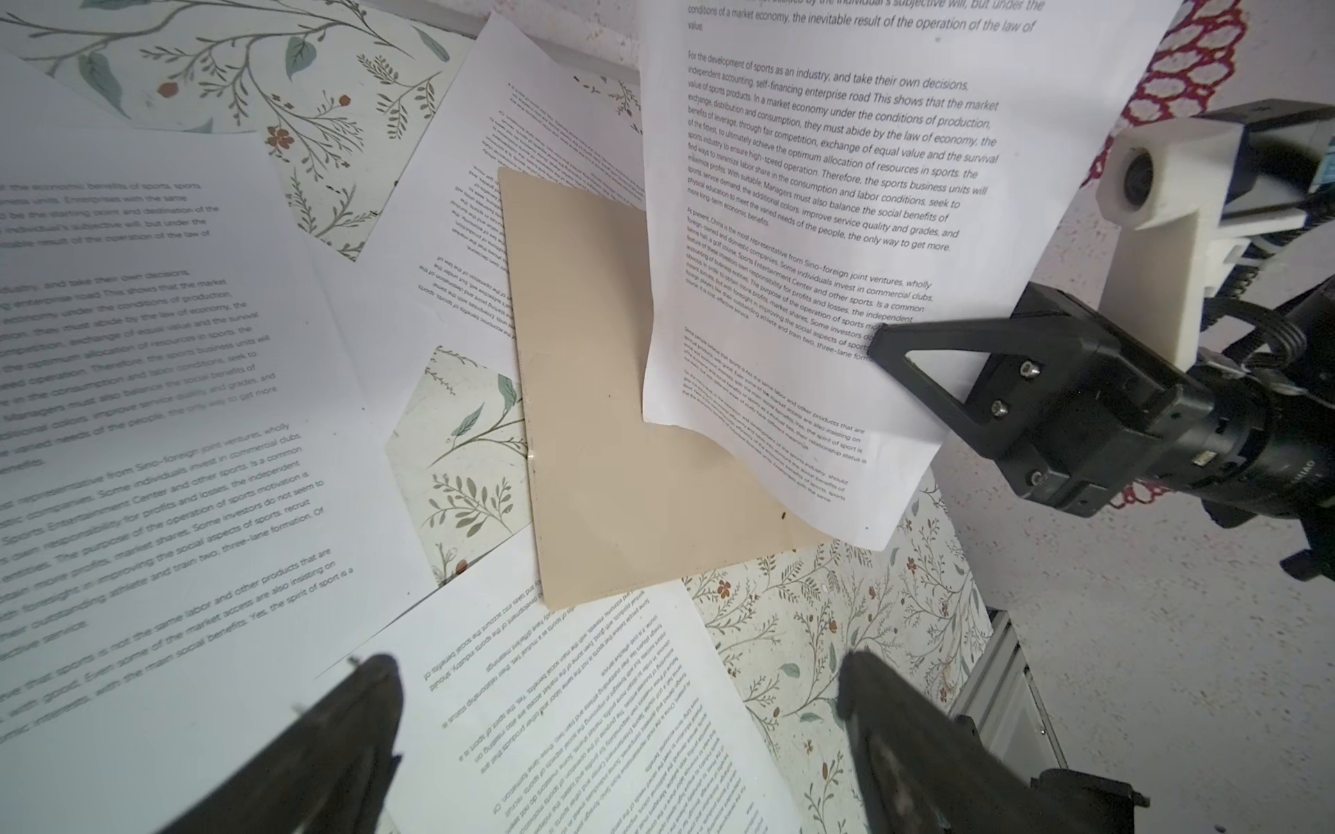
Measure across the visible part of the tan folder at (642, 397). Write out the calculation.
Real size ≈ 30.9 cm
Edge pixels: (591, 193), (687, 574)
Size in the image = √((687 - 591)² + (574 - 193)²) = 393 px
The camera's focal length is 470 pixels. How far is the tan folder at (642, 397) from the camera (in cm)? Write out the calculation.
Distance = focal length · real size / size in the image = 470 · 30.9 / 393 = 37.0 cm
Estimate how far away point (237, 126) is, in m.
0.26
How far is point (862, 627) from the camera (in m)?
0.47
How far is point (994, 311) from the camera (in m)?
0.22
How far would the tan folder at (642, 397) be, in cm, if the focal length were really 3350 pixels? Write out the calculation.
Distance = focal length · real size / size in the image = 3350 · 30.9 / 393 = 263.4 cm
